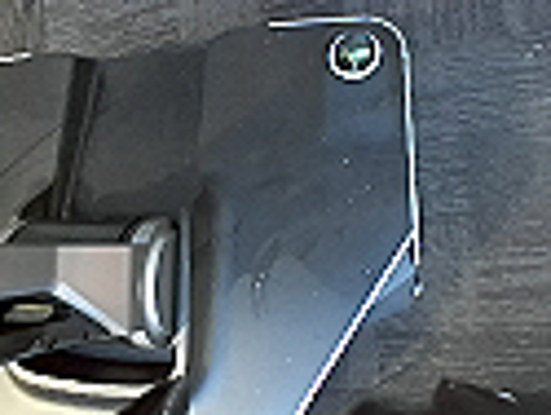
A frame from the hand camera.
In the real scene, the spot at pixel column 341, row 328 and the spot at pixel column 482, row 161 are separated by forty-four centimetres, point to point.
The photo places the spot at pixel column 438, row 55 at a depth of sixty-eight centimetres.
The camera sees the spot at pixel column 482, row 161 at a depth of sixty-six centimetres.
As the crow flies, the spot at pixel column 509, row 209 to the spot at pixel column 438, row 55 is twenty-eight centimetres.
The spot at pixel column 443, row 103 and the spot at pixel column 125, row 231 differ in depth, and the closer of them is the spot at pixel column 125, row 231.
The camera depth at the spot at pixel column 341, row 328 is thirty-seven centimetres.
